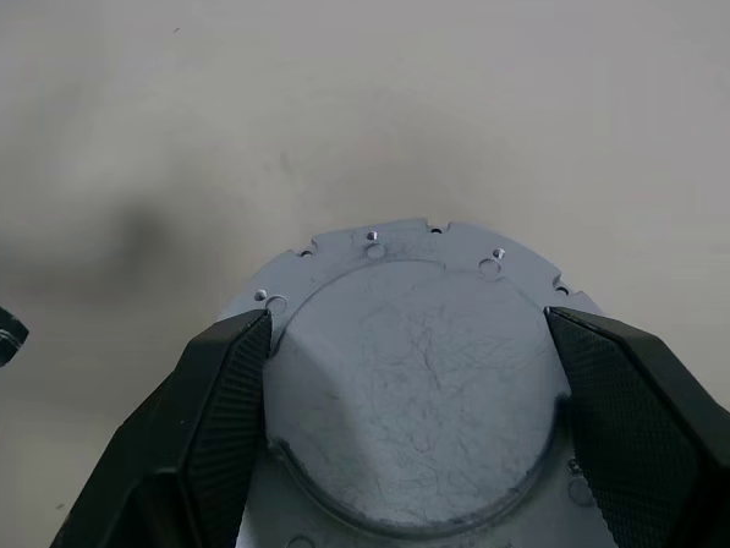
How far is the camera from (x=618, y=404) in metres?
0.07

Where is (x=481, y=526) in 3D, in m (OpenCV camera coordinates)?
(0.018, 0.039, 0.076)

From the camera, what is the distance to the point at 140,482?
0.06 meters

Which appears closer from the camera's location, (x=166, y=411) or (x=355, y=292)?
(x=166, y=411)

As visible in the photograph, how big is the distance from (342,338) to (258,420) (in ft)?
0.07

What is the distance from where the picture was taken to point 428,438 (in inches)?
3.24

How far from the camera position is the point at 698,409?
0.208ft

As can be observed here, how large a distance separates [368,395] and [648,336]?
0.154 ft

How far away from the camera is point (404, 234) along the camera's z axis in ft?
0.37

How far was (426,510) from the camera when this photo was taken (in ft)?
0.25

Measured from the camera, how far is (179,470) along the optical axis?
5.6 cm

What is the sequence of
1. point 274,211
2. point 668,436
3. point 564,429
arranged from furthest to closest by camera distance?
1. point 274,211
2. point 564,429
3. point 668,436

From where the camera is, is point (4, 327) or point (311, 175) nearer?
point (4, 327)

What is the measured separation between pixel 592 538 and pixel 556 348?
0.106 ft

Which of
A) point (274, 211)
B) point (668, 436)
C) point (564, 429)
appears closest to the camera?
point (668, 436)

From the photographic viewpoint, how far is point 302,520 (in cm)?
8.0

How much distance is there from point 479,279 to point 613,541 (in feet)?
0.17

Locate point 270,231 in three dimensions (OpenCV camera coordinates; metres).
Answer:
(-0.033, -0.015, 0.168)

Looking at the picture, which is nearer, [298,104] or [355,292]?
[355,292]

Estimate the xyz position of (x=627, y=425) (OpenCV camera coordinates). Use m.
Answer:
(0.038, 0.022, 0.070)

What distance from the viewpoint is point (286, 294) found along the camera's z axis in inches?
4.07

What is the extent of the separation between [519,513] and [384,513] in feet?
0.07

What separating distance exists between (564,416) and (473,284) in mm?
30
